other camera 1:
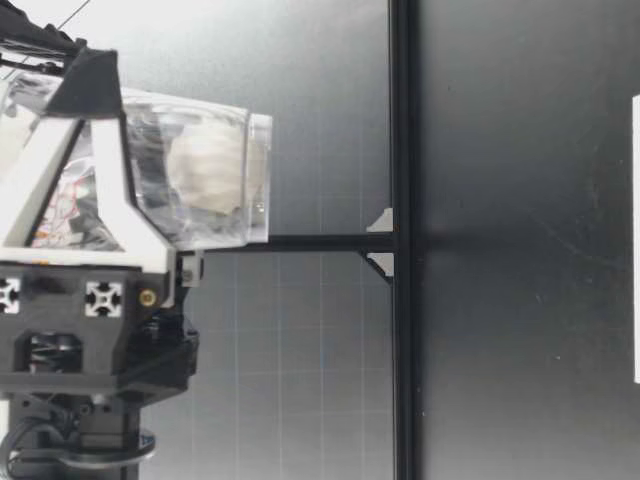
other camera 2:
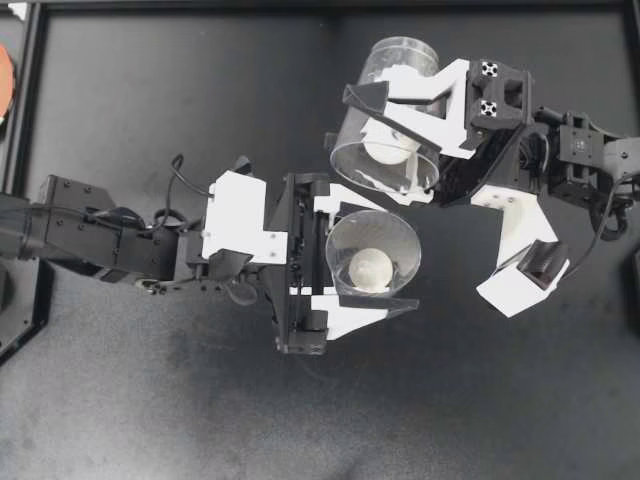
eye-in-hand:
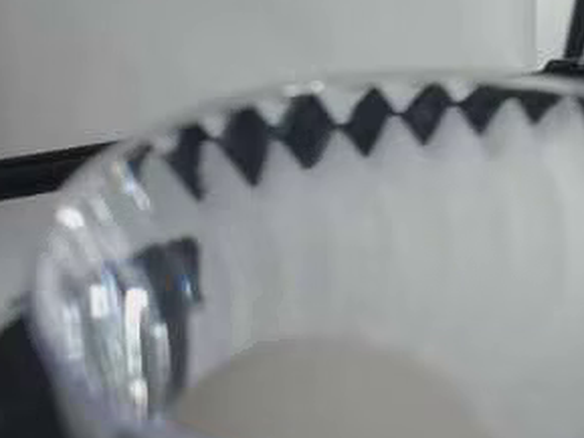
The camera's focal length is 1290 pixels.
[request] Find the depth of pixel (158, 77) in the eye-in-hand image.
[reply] I'd estimate 34.6 inches.
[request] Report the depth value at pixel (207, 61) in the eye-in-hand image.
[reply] I'd say 34.5 inches.
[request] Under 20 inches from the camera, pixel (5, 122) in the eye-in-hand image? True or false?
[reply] false
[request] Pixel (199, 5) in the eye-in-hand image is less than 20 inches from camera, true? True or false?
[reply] false
